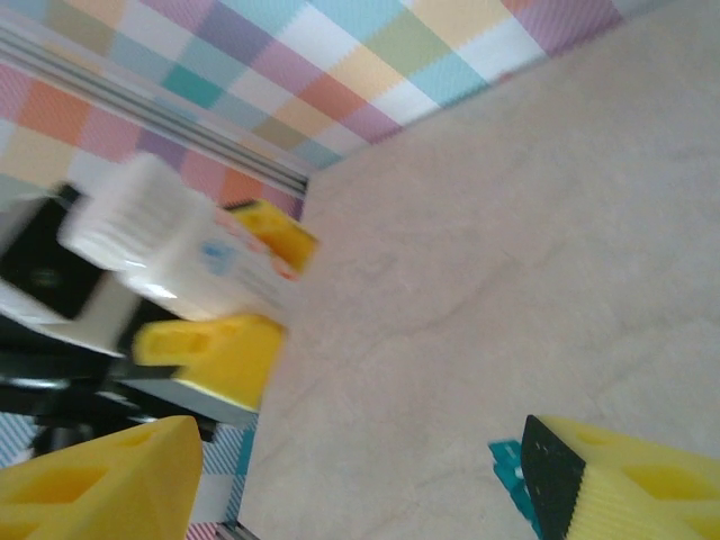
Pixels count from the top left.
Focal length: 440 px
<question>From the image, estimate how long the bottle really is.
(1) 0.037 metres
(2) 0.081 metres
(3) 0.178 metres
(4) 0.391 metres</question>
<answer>2</answer>
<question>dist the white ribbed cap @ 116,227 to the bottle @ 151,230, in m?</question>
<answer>0.010 metres.</answer>
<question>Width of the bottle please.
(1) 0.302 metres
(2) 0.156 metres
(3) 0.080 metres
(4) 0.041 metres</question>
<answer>4</answer>
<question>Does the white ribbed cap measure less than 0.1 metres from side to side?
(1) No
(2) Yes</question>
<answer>2</answer>
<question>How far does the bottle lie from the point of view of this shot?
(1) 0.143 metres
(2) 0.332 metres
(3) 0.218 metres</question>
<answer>1</answer>
